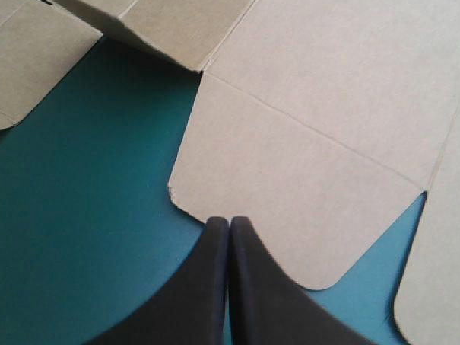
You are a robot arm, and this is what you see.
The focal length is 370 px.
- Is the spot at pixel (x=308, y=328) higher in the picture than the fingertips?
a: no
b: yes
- a: no
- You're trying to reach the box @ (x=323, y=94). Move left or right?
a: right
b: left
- a: right
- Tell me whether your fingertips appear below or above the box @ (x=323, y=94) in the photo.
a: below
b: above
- a: below
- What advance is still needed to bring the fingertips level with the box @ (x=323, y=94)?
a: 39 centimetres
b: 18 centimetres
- b: 18 centimetres
